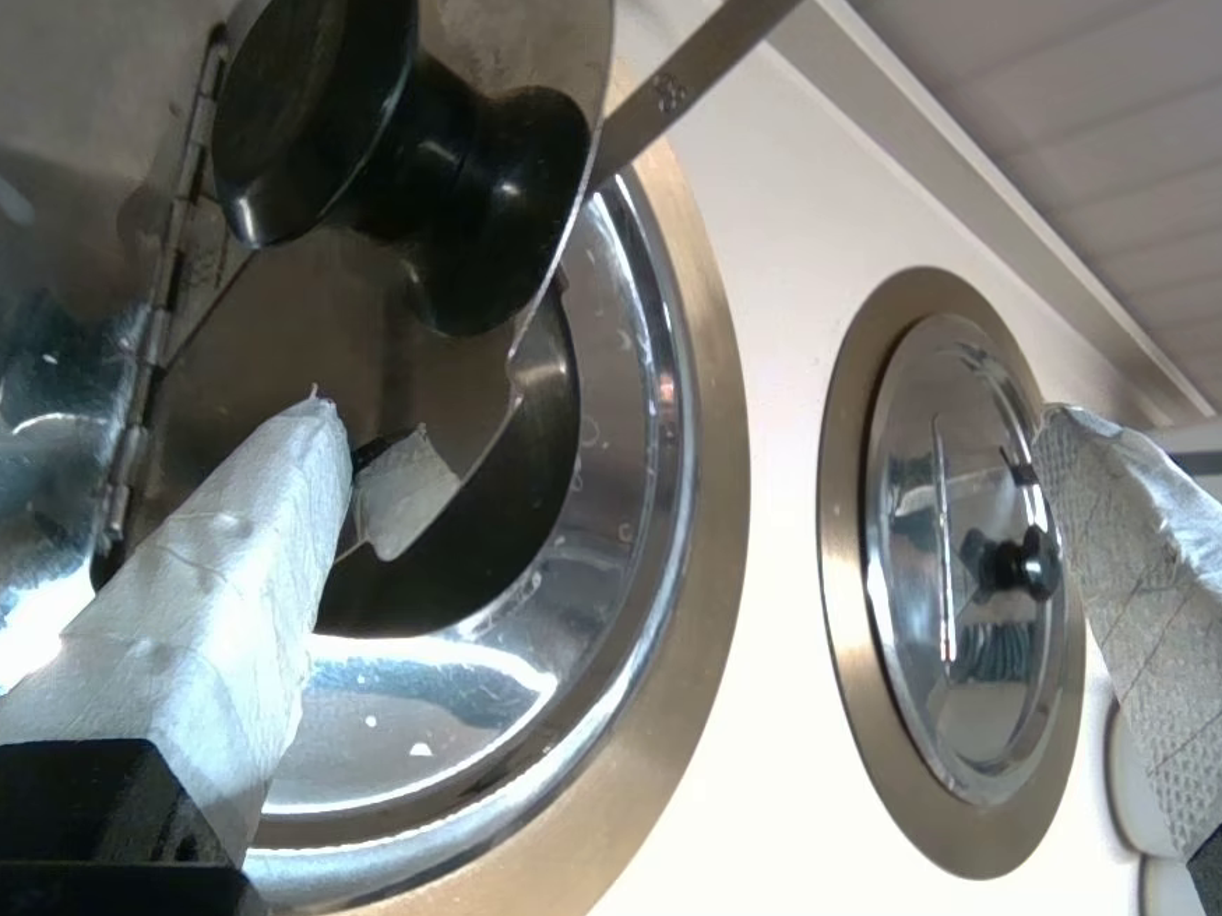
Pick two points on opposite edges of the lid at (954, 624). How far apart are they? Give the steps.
True size ≈ 28.8 cm
Edge pixels: (886, 283), (1004, 872)
Apparent size = sqrt((1004 - 886)^2 + (872 - 283)^2) = 601 px
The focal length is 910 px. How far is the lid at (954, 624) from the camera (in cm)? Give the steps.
Depth = focal length * true size / apparent size = 910 * 28.8 / 601 = 43.6 cm
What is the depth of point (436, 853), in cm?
21.2
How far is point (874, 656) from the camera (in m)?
0.375
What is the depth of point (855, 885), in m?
0.344
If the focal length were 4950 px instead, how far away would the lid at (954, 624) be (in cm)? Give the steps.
Depth = focal length * true size / apparent size = 4950 * 28.8 / 601 = 237.2 cm
